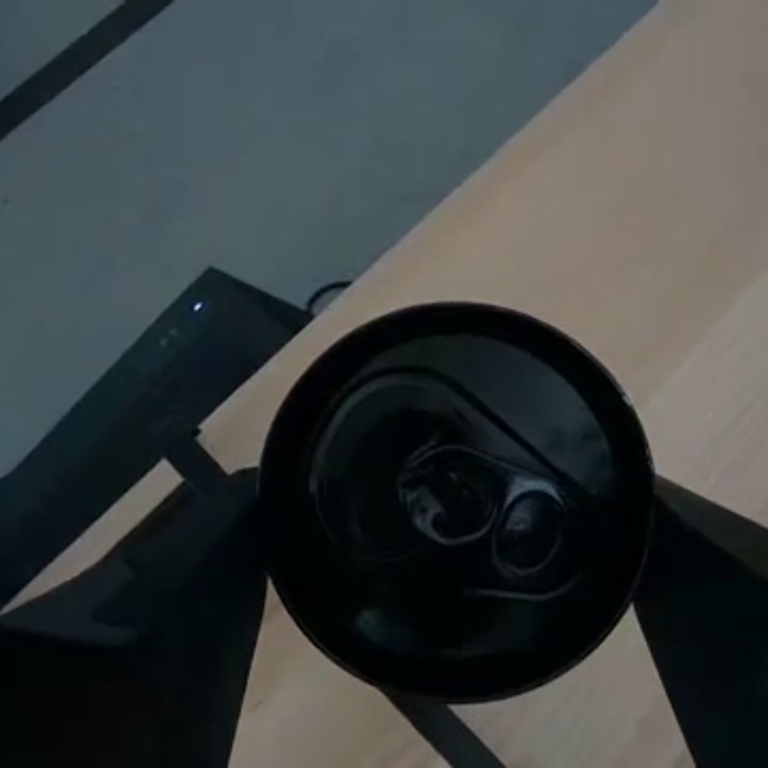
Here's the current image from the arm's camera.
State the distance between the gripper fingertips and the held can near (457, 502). 0.5 in.
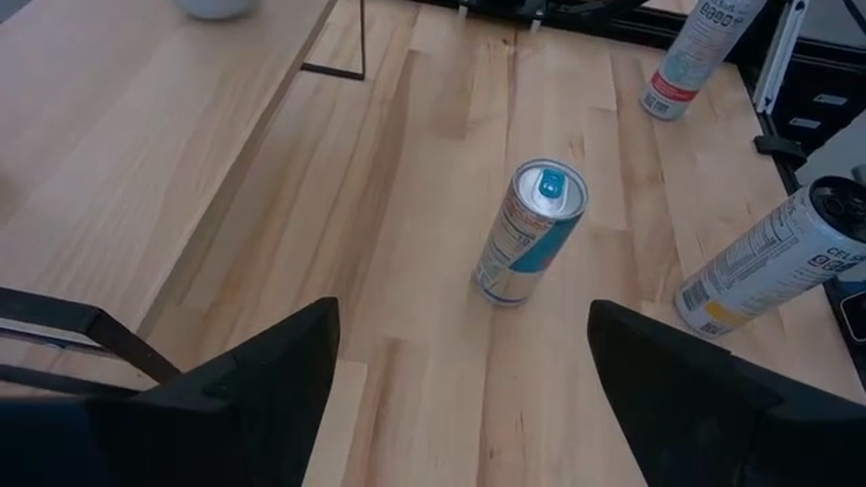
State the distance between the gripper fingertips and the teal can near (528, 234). 7.6 in.
